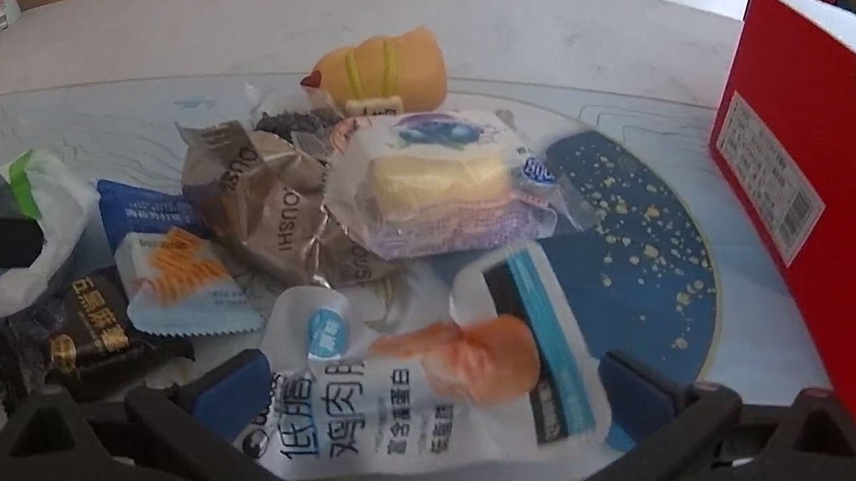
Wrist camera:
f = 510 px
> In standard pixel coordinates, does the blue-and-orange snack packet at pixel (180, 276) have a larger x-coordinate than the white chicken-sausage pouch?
no
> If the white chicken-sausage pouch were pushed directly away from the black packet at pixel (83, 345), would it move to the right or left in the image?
right
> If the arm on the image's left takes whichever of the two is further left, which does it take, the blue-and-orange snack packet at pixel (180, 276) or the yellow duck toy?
the blue-and-orange snack packet
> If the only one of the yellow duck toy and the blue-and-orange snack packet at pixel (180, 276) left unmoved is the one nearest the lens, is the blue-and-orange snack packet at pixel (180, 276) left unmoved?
yes
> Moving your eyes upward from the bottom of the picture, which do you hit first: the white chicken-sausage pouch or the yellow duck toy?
the white chicken-sausage pouch
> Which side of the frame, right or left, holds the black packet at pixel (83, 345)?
left
